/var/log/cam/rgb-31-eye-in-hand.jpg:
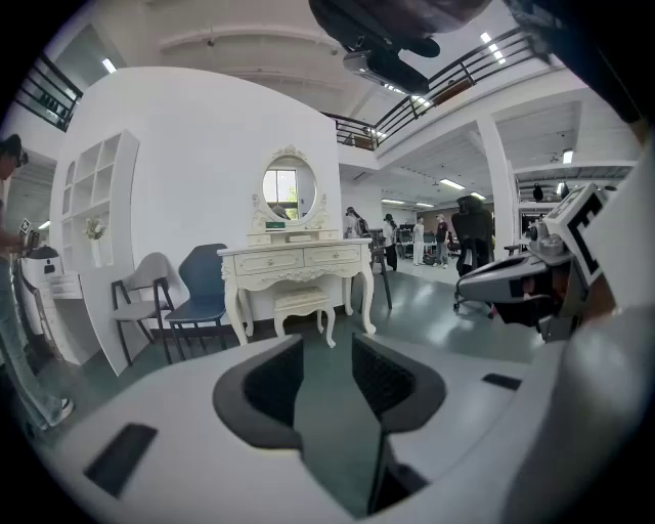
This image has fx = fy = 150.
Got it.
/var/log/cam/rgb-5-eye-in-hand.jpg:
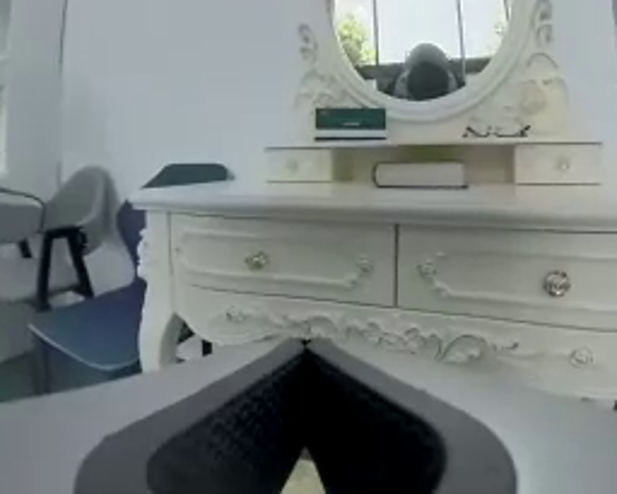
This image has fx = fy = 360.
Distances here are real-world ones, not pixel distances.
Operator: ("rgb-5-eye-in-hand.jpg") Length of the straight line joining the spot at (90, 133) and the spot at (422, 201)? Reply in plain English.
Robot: A string stretched from the spot at (90, 133) to the spot at (422, 201) would measure 120.4 cm.
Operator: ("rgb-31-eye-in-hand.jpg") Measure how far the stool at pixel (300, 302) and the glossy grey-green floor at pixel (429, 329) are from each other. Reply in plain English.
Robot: Going straight from the stool at pixel (300, 302) to the glossy grey-green floor at pixel (429, 329) covers 102.3 cm.
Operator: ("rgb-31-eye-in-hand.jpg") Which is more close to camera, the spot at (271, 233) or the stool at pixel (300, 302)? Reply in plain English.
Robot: Between the spot at (271, 233) and the stool at pixel (300, 302), the one that comes first in depth is the stool at pixel (300, 302).
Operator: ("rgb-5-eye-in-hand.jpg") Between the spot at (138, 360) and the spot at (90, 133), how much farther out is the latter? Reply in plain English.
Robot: From the viewpoint, the spot at (90, 133) is farther than the spot at (138, 360) by approximately 44.8 cm.
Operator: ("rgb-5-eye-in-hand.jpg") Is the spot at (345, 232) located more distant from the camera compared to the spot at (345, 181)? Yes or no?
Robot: No
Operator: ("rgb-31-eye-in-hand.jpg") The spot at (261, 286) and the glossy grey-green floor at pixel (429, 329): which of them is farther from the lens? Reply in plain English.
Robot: Checking the spot at (261, 286) against the glossy grey-green floor at pixel (429, 329), the farther from the camera turns out to be the glossy grey-green floor at pixel (429, 329).
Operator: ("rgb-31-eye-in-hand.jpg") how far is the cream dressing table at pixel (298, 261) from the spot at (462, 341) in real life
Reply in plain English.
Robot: Straight-line distance, the spot at (462, 341) to the cream dressing table at pixel (298, 261): 125.2 cm.
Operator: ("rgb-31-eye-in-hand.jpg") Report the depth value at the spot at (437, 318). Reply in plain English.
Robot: The distance from the camera to the spot at (437, 318) is 115.6 cm.
